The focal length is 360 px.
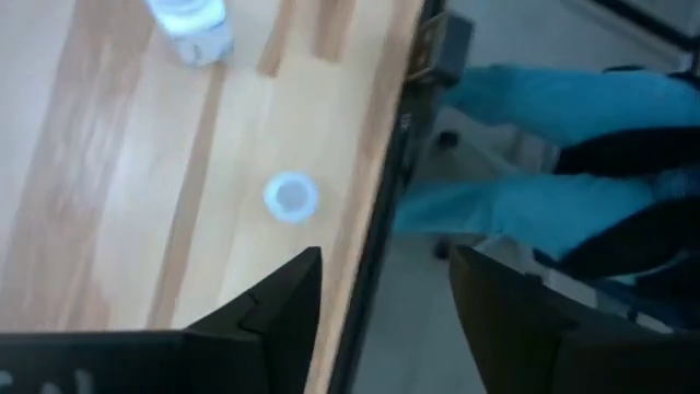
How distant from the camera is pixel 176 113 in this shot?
0.249 metres

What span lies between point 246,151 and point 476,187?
0.597 metres

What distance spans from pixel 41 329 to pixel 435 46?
328 mm

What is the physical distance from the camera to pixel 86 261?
239 millimetres

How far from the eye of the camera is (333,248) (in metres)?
0.282

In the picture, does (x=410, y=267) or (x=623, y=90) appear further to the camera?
(x=410, y=267)

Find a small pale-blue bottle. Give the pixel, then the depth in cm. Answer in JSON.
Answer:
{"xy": [291, 197], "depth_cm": 27.1}

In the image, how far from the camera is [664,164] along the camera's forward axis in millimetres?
565

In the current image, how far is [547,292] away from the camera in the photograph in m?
0.074

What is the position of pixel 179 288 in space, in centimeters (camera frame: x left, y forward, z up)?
(12.5, 25.4, -6.3)

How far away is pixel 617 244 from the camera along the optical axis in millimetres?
562

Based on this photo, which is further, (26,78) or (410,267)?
(410,267)

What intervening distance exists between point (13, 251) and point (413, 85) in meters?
0.299

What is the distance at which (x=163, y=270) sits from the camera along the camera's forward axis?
0.251 meters

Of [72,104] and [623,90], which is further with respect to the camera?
[623,90]

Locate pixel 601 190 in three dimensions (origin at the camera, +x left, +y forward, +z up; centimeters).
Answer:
(-42.4, 60.1, 1.7)

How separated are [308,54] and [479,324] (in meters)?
0.243

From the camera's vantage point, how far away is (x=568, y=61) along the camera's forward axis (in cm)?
123.9
